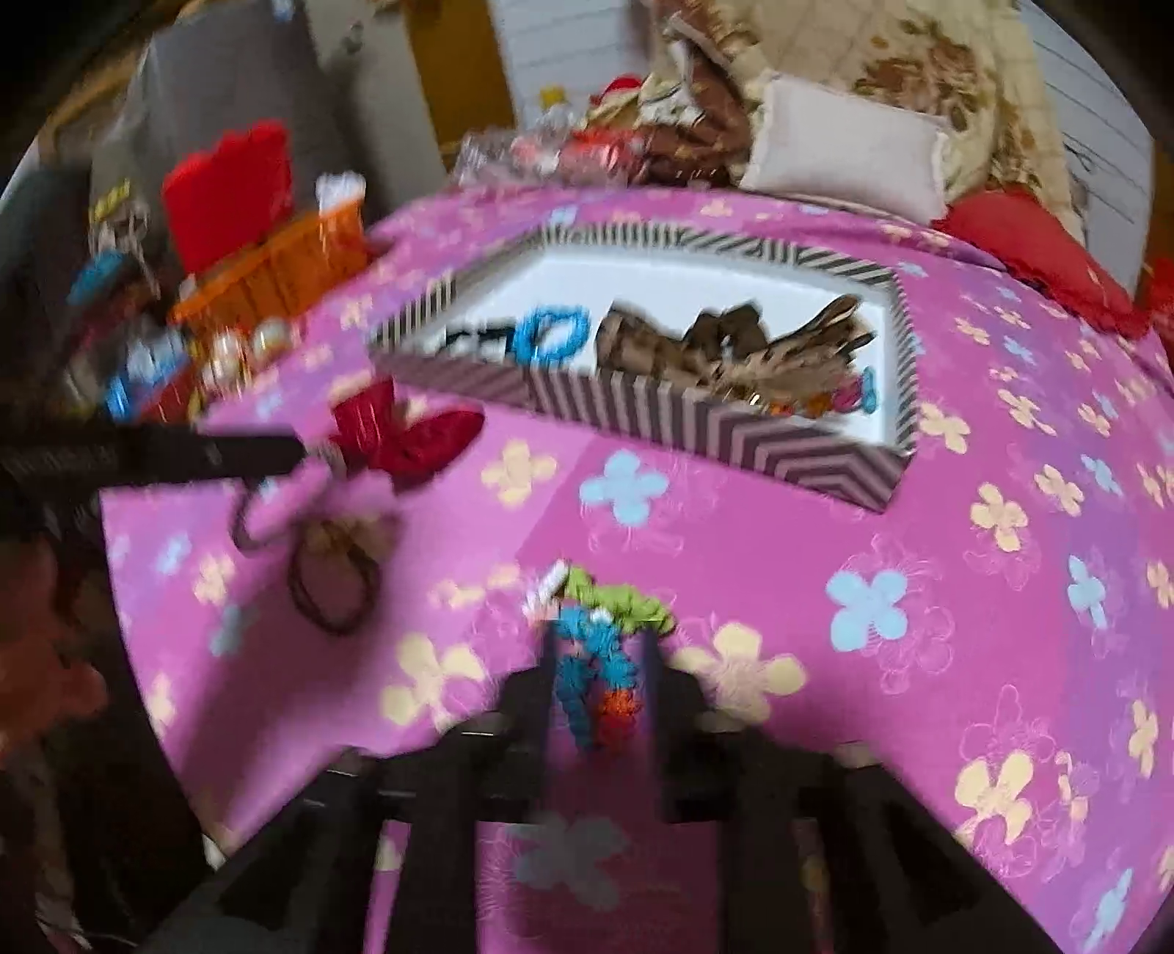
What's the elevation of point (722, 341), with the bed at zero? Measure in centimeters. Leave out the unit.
1.7
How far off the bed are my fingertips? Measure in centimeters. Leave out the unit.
2.6
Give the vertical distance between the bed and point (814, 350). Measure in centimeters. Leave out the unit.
3.4
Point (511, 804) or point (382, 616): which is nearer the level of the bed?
point (382, 616)
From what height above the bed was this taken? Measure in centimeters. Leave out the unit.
15.0
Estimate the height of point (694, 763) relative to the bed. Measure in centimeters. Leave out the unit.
6.1
